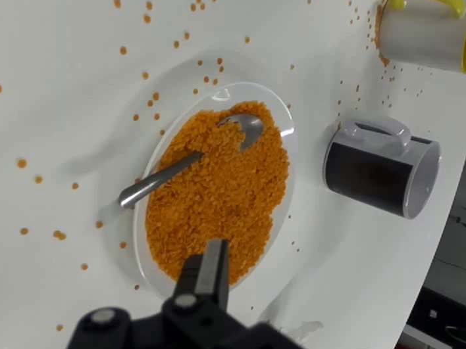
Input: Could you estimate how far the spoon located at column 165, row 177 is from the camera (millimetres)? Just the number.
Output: 300
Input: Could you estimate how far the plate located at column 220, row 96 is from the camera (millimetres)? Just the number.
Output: 327
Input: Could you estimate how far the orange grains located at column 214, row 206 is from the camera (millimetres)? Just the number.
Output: 361
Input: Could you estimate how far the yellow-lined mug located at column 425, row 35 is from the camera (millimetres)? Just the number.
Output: 476
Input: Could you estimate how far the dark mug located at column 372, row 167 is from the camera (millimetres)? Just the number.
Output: 468
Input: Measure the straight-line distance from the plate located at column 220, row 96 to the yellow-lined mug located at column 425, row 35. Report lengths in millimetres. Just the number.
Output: 271
